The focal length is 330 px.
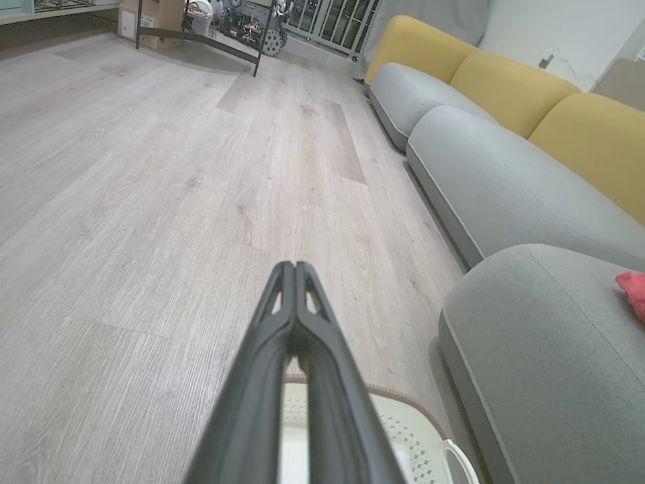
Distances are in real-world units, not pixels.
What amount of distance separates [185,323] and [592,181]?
169.5 centimetres

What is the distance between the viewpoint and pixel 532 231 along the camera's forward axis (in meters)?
0.929

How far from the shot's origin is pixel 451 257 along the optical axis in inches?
48.26

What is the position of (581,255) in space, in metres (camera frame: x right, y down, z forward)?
(0.518, 0.027, 0.676)

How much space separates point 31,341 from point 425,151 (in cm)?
157.5

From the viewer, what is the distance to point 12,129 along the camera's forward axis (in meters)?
0.871

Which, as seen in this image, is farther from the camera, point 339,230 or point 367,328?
point 339,230

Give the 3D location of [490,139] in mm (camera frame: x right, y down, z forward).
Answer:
(664, -409, 1325)

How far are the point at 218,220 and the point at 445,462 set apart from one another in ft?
2.411

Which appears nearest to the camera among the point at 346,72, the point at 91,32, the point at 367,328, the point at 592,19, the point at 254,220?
the point at 367,328

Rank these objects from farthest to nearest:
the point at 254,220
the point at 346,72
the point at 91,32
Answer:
the point at 346,72 → the point at 91,32 → the point at 254,220

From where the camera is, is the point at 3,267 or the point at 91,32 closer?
the point at 3,267

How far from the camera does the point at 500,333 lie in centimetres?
60.6

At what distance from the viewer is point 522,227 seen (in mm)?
961

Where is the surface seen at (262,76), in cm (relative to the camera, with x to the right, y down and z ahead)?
(-42.0, -115.7, 222.7)

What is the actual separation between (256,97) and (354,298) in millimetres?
1459

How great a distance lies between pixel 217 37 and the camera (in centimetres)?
267.7

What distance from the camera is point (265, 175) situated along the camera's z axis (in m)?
1.189

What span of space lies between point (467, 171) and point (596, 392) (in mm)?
961

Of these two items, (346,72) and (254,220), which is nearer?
(254,220)

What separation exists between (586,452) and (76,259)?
90.7 centimetres

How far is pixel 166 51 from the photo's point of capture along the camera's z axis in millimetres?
1929

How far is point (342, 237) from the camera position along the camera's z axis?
3.499 feet
